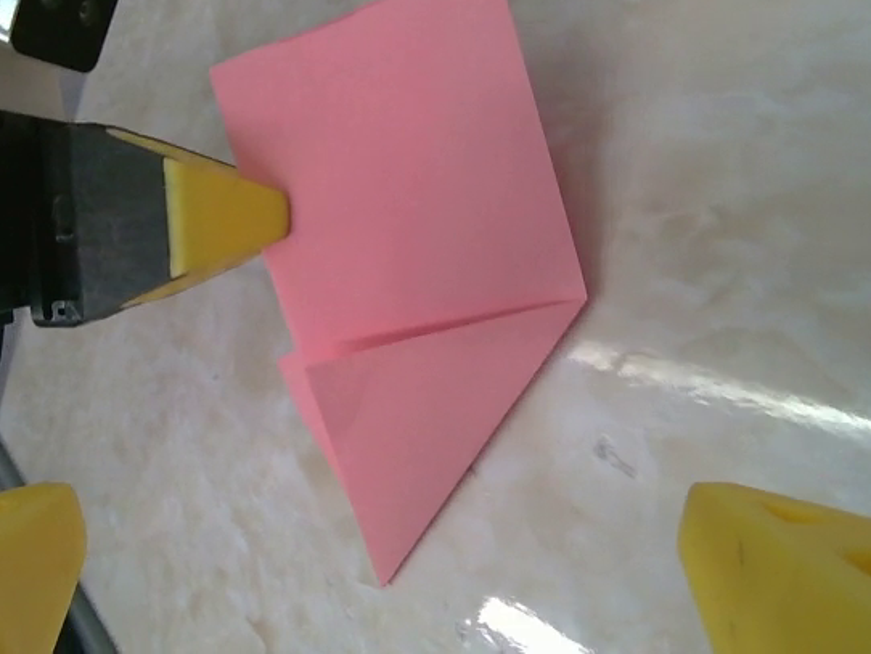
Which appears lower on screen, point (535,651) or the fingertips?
point (535,651)
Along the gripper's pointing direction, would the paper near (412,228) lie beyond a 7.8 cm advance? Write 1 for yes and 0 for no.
1
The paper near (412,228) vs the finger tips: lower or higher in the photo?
higher
